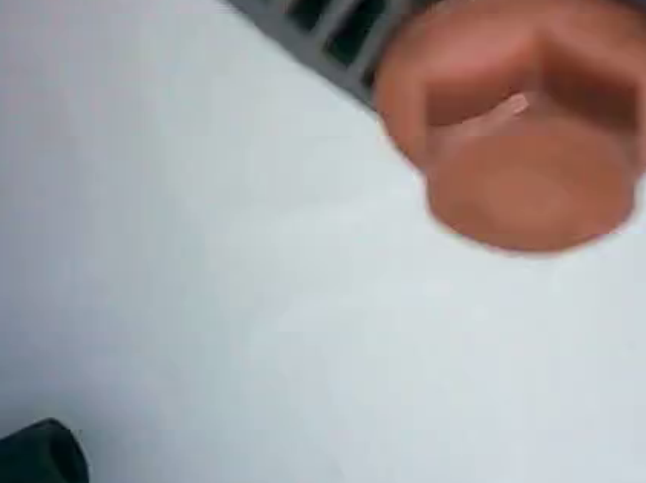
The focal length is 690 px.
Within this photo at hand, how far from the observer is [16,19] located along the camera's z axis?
0.354 metres

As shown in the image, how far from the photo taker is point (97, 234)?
1.088ft

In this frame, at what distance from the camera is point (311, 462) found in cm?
30.0

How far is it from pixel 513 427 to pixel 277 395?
0.345 ft

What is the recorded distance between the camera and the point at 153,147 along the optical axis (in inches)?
13.31

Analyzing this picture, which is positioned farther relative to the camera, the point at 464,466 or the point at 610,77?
the point at 464,466

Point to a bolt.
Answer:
(531, 130)

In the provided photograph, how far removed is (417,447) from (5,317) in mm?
198

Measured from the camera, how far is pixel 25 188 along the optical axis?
339 millimetres

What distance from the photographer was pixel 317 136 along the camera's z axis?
13.06 inches

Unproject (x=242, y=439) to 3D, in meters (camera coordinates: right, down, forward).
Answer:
(-0.036, 0.088, 0.305)

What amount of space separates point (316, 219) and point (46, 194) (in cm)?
12.9

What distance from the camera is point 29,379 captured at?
1.049 ft

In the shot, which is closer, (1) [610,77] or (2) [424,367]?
(1) [610,77]

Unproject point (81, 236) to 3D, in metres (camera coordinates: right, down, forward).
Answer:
(-0.113, -0.002, 0.332)

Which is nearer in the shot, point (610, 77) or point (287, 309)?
point (610, 77)

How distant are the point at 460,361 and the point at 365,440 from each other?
0.180 feet

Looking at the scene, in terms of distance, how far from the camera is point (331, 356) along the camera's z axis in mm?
309
